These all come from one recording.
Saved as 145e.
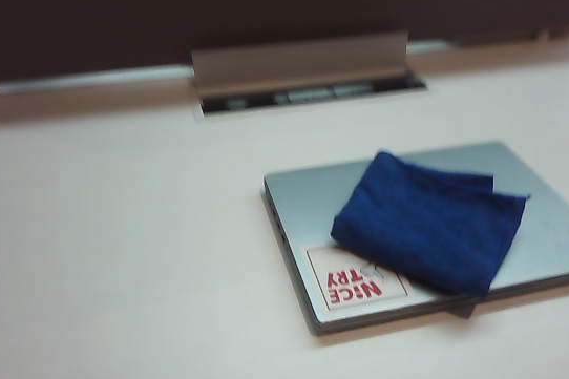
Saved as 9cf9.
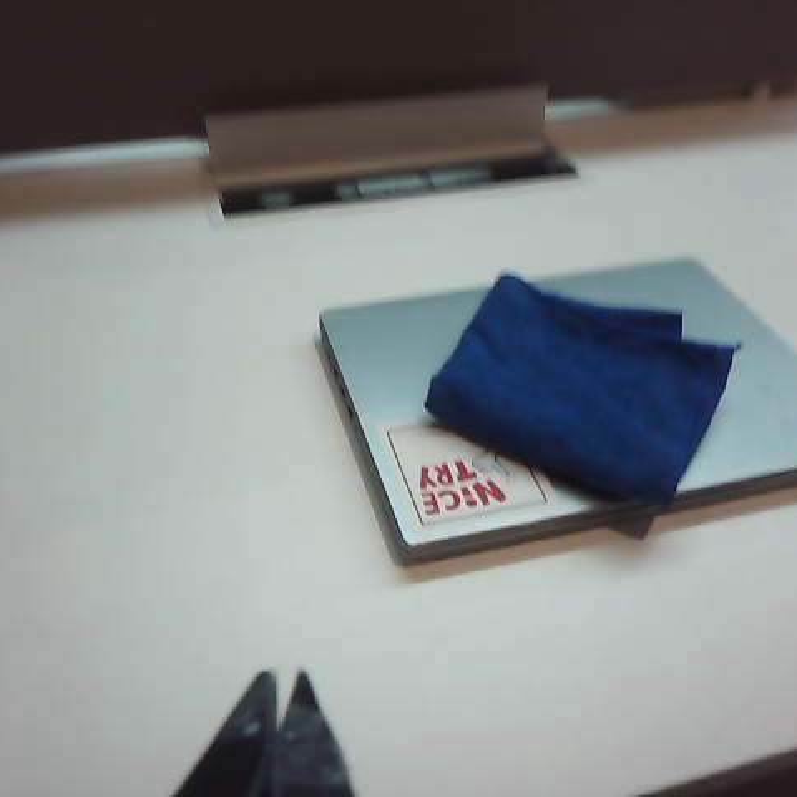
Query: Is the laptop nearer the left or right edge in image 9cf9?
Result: Right
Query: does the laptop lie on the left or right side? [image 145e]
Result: Right
